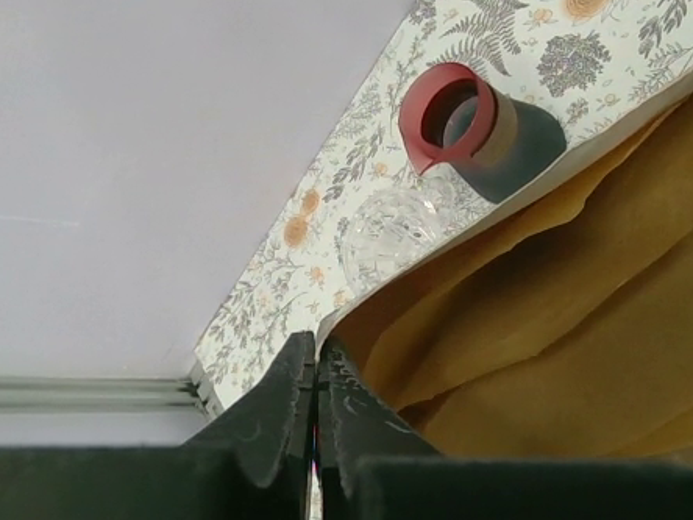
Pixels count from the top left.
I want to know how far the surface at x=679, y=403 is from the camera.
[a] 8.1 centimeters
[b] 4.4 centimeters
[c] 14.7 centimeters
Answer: c
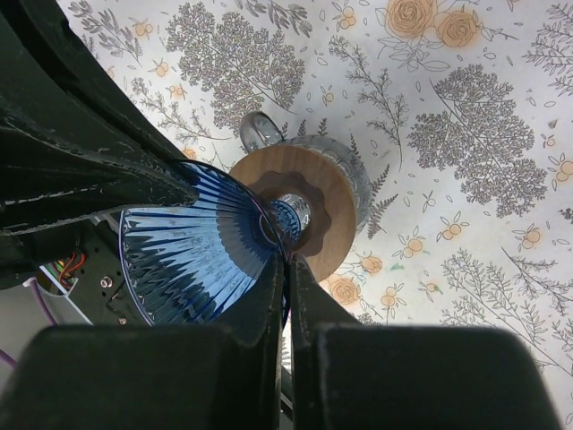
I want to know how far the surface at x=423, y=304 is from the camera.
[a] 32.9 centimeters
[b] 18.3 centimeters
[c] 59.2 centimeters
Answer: a
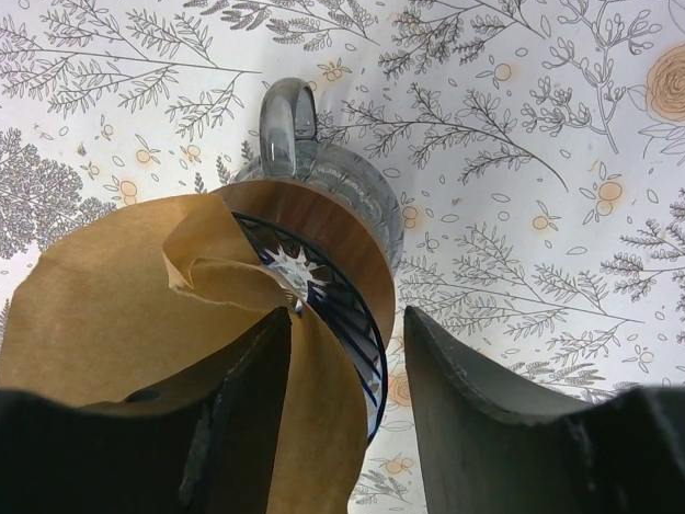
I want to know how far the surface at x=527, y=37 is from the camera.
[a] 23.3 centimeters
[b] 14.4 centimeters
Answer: a
